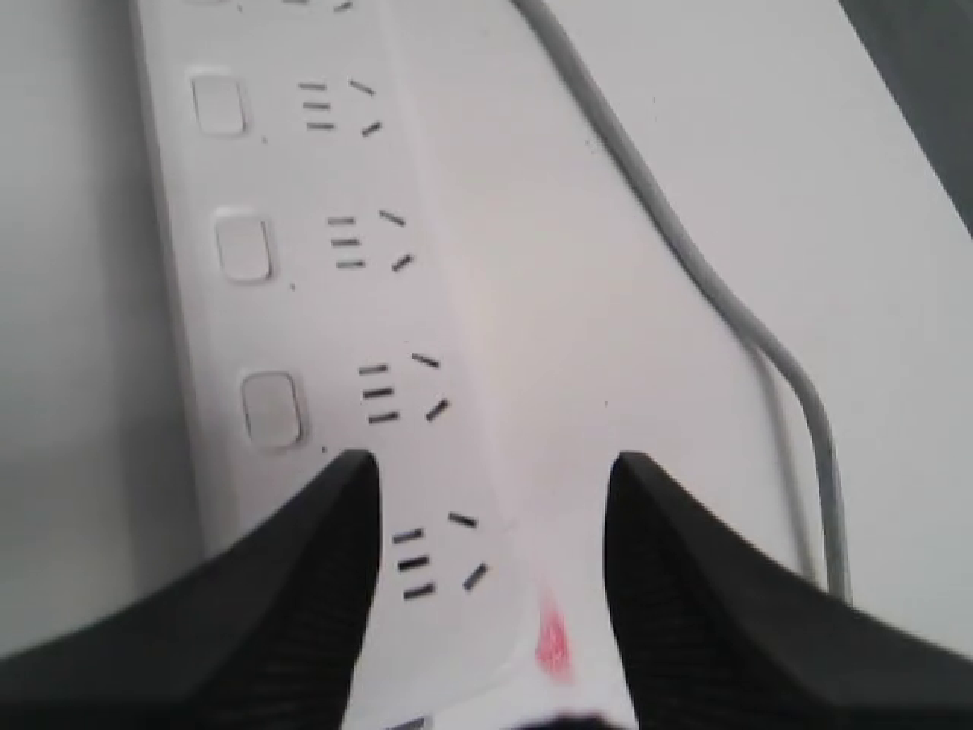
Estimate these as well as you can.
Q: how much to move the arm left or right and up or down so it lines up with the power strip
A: Left by 0.042 metres; up by 0.007 metres.
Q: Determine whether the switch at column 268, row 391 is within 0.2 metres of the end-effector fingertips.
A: Yes.
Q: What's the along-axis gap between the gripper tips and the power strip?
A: Approx. 0.073 metres.
